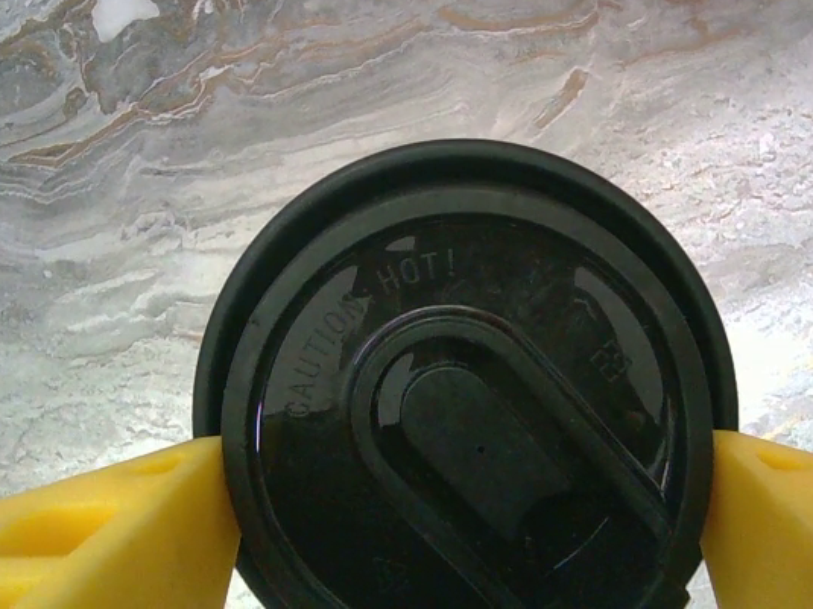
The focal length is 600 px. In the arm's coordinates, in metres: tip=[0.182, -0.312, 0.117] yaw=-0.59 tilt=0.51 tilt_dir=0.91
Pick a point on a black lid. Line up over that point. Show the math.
Black lid: pixel (467, 380)
Going straight down, the gripper lands at: (464, 469)
Gap right in the image ~ 0.000 m
Gap up in the image ~ 0.016 m
Image right, in the arm's axes = (cos(yaw), sin(yaw)) = (cos(-0.59), sin(-0.59)) = (0.831, -0.556)
Image up, in the arm's axes = (-sin(yaw), cos(yaw)) = (0.556, 0.831)
Move = gap right * image right + gap up * image up = 0.000 * (0.831, -0.556) + 0.016 * (0.556, 0.831) = (0.009, 0.013) m
New position = tip + move = (0.182, -0.312) + (0.009, 0.013) = (0.191, -0.299) m
Distance to move = sqrt(0.009**2 + 0.013**2) = 0.016 m
Lined up before the move (within 0.02 m)? 0.016 < 0.02, so yes
